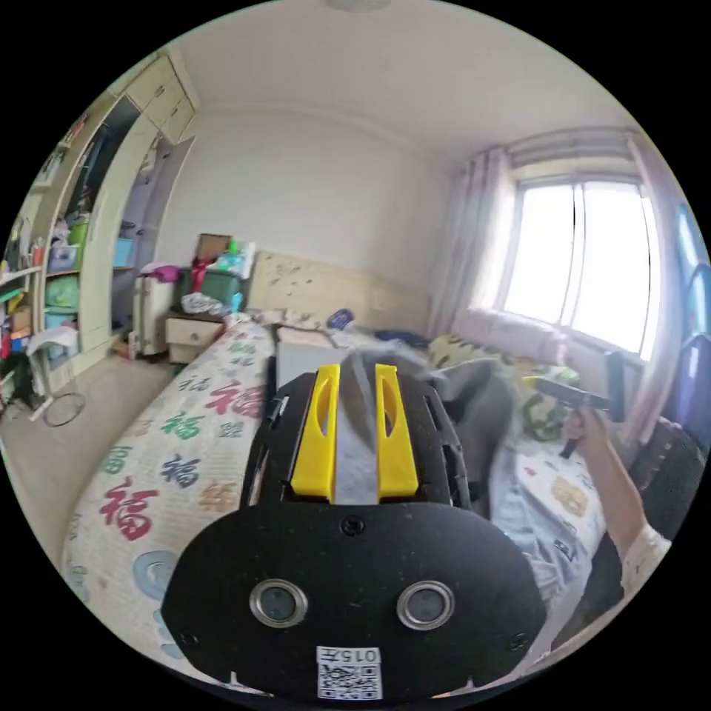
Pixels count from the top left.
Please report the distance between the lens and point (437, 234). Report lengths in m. about 2.035 meters
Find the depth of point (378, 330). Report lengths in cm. about 200.1 centimeters
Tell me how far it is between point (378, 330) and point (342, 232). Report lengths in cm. about 101.2 centimeters
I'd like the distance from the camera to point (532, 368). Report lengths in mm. about 756 millimeters
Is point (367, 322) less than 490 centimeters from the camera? yes
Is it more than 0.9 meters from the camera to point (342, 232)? yes
